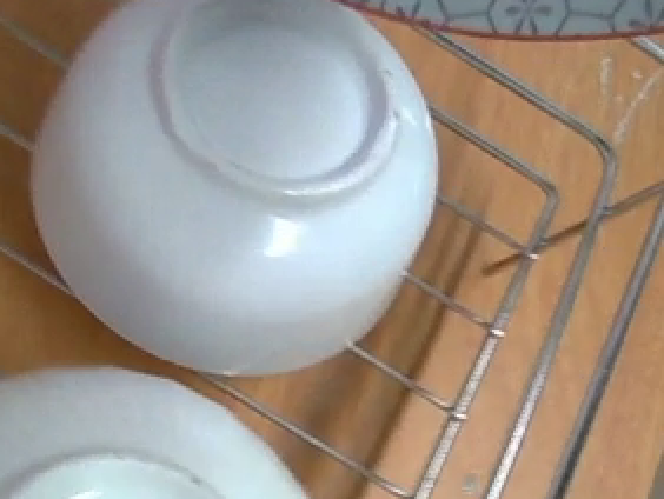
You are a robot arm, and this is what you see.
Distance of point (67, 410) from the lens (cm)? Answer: 18.3 centimetres or so.
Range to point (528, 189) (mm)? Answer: Looks like 343 millimetres.
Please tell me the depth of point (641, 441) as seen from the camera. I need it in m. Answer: That's 0.313 metres.
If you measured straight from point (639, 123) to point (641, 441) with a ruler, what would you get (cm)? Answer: ~12.8 centimetres
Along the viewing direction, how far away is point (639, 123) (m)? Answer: Estimated at 0.376 metres.
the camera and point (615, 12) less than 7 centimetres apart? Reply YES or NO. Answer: NO
